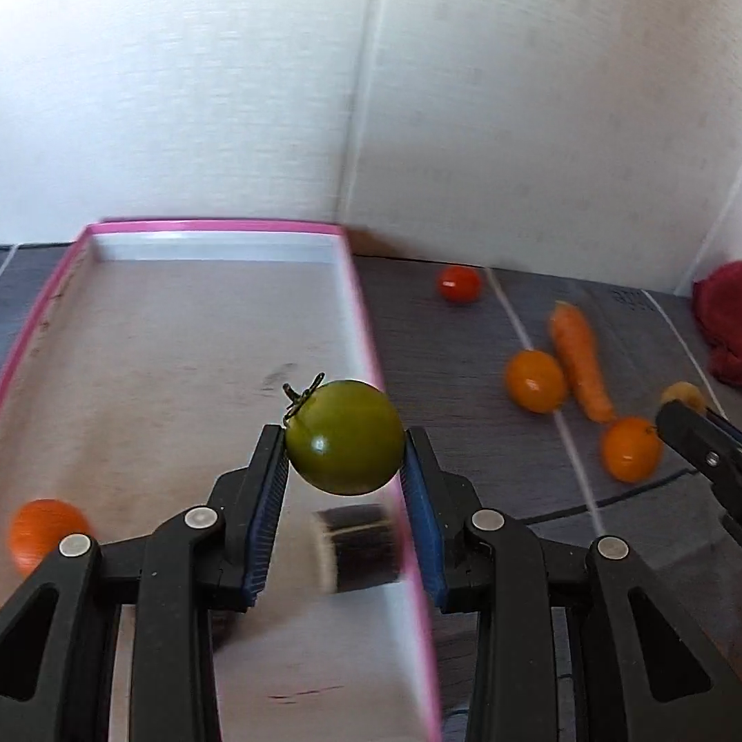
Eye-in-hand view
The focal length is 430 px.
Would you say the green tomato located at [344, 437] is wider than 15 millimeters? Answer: Yes.
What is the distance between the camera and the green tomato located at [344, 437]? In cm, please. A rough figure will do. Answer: About 10 centimeters.
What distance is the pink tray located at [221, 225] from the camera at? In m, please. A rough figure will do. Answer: About 0.28 meters.
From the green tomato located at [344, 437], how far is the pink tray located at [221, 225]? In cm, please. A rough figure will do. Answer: About 22 centimeters.
